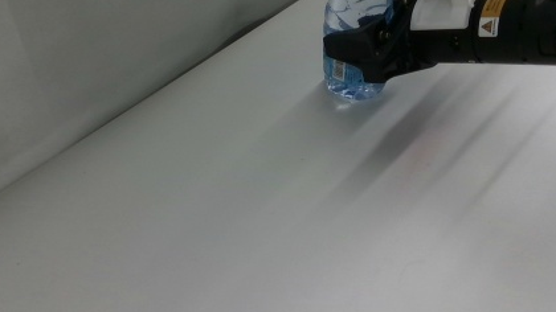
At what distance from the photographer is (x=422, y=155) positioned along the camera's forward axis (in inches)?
21.26

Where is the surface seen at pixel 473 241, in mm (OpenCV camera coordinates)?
(153, 67, 480)

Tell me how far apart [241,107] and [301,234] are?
6.46 inches

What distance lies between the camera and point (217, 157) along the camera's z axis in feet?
1.842

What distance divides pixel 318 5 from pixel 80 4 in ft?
0.973

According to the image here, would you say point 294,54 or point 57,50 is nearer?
point 57,50

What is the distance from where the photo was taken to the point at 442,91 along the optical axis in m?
0.592

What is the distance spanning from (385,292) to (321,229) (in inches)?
2.95

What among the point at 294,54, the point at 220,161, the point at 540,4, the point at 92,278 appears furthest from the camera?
the point at 294,54

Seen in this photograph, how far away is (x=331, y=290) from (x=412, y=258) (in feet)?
0.225

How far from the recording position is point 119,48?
560 millimetres

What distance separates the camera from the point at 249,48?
0.663 m

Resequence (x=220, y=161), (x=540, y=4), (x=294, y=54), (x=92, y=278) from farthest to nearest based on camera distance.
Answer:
(x=294, y=54) → (x=220, y=161) → (x=92, y=278) → (x=540, y=4)

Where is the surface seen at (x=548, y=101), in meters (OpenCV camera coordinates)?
(0.250, -0.051, 0.572)

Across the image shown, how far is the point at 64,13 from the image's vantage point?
0.488 meters

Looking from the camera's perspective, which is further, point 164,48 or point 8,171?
point 164,48

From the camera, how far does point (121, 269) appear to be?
490 mm

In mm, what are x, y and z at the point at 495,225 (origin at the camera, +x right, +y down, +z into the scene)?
(172, 55, 488)

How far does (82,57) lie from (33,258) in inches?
7.10

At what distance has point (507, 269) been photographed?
0.462 meters

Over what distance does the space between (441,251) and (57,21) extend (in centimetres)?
35.9

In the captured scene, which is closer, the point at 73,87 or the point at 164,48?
the point at 73,87

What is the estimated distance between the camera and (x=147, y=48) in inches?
23.30
